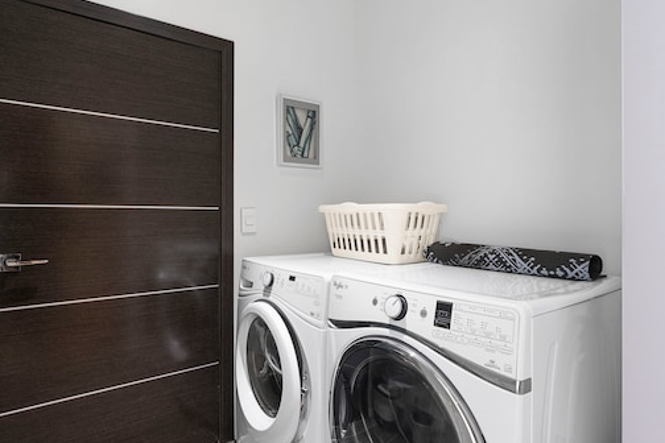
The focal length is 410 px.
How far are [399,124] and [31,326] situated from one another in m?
1.84

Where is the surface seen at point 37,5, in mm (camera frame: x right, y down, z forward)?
(-1084, -791, 1490)

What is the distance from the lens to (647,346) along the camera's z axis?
85 cm

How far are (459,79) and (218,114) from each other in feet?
3.67

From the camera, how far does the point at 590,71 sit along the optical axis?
4.78ft

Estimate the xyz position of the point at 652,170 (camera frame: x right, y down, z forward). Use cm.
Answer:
(64, -10, 84)

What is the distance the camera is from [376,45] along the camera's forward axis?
2.29 metres

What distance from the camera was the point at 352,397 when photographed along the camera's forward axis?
1.19 meters

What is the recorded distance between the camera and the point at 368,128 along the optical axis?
7.67 ft

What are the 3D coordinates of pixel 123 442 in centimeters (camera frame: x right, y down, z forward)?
(-88, 93, 166)

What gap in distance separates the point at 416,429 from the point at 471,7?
171 centimetres

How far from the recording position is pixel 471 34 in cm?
182

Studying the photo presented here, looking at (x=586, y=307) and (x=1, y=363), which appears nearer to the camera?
(x=586, y=307)

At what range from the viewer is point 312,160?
7.31 feet

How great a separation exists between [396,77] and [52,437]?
2213 millimetres

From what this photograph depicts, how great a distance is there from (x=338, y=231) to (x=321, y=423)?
0.87 m

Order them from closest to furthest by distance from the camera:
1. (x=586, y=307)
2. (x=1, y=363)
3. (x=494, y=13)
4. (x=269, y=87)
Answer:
(x=586, y=307), (x=1, y=363), (x=494, y=13), (x=269, y=87)

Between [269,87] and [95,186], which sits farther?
[269,87]

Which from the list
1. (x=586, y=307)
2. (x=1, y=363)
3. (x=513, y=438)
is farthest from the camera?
(x=1, y=363)

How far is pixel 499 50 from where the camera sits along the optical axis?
1719mm

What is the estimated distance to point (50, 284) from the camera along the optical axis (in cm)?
150

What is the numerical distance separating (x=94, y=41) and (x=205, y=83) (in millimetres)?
457

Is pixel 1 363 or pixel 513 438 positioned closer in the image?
pixel 513 438
